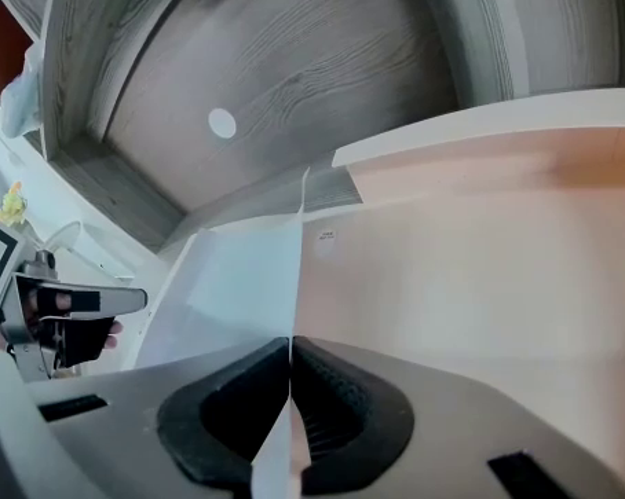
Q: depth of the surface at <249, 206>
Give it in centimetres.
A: 29.2 centimeters
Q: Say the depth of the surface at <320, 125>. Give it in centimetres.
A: 24.4 centimeters
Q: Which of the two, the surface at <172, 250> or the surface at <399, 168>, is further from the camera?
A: The surface at <172, 250>
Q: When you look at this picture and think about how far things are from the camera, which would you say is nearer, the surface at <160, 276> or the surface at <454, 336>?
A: The surface at <454, 336>
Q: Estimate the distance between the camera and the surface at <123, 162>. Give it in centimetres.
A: 34.5 centimeters
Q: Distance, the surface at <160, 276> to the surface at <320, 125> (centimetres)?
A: 37.1 centimeters
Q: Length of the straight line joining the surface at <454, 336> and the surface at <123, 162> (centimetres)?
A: 62.1 centimeters
